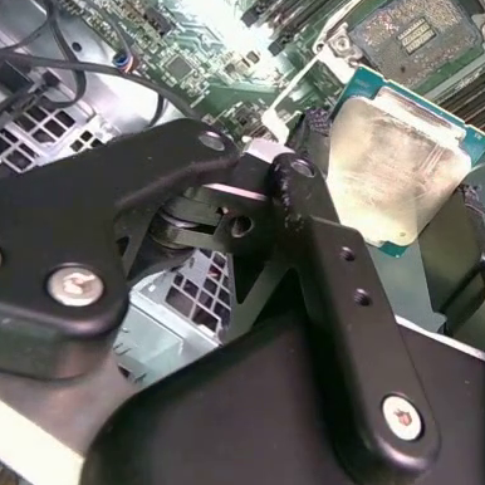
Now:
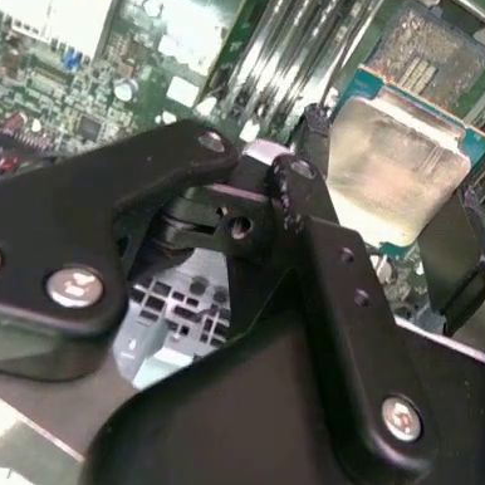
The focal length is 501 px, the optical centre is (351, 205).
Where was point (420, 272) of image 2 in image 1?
hidden
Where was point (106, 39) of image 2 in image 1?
out of view
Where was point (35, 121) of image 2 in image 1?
out of view
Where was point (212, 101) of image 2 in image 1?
out of view
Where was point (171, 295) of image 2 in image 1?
hidden
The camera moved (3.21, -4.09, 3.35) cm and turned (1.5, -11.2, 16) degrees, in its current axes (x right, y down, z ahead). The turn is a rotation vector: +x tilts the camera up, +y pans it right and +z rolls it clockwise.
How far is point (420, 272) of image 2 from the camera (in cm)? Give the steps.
Match in image 1: hidden, so can't triangulate
Estimated depth: about 31.1 cm
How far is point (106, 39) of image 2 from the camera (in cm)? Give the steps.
Match in image 1: out of view, so can't triangulate
Estimated depth: about 23.3 cm
